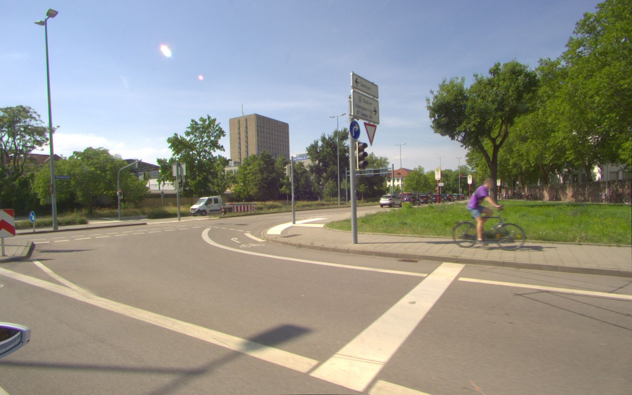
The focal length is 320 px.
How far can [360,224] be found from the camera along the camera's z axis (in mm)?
14359

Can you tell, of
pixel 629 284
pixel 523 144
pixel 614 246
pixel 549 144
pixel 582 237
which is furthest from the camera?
pixel 523 144

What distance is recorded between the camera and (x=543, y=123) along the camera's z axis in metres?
36.4

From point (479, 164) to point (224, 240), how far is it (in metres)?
59.2

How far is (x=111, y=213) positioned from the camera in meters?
40.5

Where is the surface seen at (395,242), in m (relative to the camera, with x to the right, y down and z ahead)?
(2.57, 1.21, 10.44)

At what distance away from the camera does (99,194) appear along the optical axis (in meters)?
39.3

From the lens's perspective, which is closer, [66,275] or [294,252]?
[66,275]

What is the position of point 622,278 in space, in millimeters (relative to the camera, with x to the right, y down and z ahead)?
(5959, 1410, 6291)

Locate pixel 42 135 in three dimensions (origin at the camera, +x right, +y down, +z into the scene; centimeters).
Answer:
(-4351, -1045, 5132)

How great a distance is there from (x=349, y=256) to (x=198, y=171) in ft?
151

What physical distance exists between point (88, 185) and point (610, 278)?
146ft

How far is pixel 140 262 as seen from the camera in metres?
8.43

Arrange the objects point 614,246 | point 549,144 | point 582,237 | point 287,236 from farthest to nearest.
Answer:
1. point 549,144
2. point 287,236
3. point 582,237
4. point 614,246

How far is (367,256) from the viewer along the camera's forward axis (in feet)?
29.6

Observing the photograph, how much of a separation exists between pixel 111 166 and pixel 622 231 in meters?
43.3

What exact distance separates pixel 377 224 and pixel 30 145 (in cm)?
5984

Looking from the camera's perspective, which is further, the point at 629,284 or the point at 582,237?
the point at 582,237

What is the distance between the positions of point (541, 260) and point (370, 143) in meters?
5.60

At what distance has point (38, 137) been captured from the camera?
167 feet

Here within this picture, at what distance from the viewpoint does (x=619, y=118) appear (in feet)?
106

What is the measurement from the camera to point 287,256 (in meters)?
9.21

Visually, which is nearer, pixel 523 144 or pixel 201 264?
pixel 201 264
